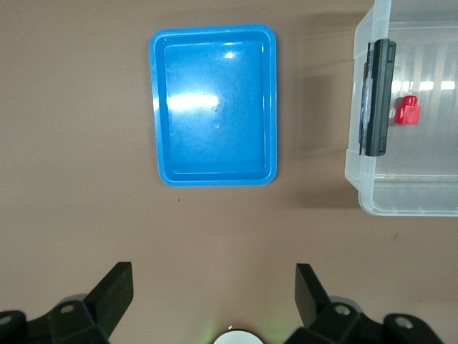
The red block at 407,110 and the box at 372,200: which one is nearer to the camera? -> The box is closer.
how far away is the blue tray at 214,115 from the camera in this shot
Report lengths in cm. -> Depth: 62.0 centimeters.
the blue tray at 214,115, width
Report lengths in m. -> I'd estimate 0.265 meters.
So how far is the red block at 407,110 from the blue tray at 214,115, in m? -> Around 0.398 meters.
